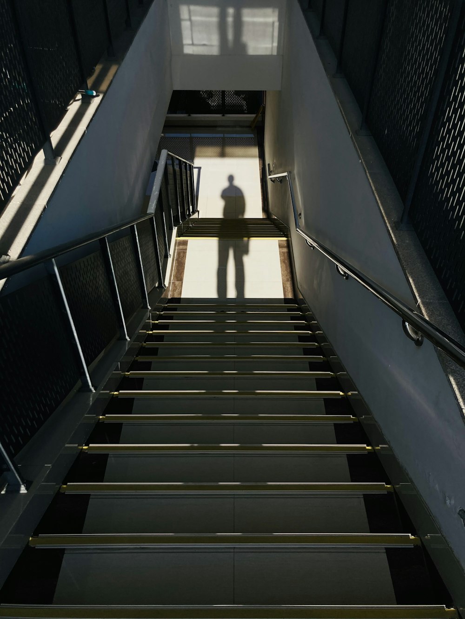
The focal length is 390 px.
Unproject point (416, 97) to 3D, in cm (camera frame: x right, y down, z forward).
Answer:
(95, -110, 203)

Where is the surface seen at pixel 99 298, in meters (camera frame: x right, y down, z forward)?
(-0.86, -0.07, 2.55)

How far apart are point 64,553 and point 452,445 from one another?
1.54 m

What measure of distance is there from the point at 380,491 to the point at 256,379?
1.16 metres

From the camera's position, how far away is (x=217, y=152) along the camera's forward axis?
12.2 meters

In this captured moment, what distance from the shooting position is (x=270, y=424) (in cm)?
231

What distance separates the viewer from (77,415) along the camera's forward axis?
6.58 feet

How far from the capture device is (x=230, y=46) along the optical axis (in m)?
7.61

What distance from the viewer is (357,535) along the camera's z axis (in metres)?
1.60

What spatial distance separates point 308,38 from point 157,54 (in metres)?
2.68

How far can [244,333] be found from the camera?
361 cm

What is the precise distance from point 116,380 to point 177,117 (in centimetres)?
1262

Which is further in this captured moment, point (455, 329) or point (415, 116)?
point (415, 116)

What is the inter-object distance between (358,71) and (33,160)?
2471 millimetres

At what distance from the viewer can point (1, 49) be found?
1978 mm

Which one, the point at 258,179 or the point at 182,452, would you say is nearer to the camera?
the point at 182,452

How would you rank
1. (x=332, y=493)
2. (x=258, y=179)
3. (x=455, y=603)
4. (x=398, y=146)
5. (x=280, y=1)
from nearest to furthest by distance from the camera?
(x=455, y=603), (x=332, y=493), (x=398, y=146), (x=280, y=1), (x=258, y=179)

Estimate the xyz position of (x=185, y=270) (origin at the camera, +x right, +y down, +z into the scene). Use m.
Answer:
(-0.65, -0.53, 5.39)

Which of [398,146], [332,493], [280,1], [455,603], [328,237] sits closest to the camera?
[455,603]

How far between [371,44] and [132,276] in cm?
253

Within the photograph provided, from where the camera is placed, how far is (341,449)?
209 centimetres

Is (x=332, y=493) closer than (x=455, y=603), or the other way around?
(x=455, y=603)

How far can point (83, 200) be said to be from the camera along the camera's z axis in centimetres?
300
